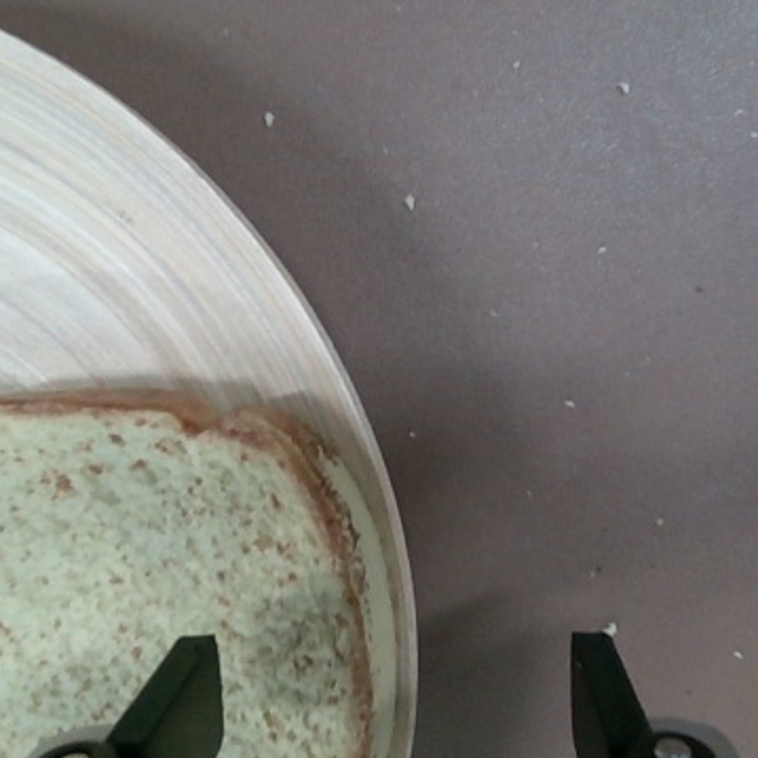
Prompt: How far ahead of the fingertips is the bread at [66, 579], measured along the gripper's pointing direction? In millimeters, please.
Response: Still 14 mm.

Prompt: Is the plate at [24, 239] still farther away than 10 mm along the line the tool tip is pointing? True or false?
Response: true

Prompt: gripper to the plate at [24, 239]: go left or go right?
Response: Left, I think.

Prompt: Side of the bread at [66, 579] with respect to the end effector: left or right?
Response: Left, no doubt.

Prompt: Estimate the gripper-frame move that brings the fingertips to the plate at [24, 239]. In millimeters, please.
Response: Go 82 mm left, 86 mm up and 25 mm forward.

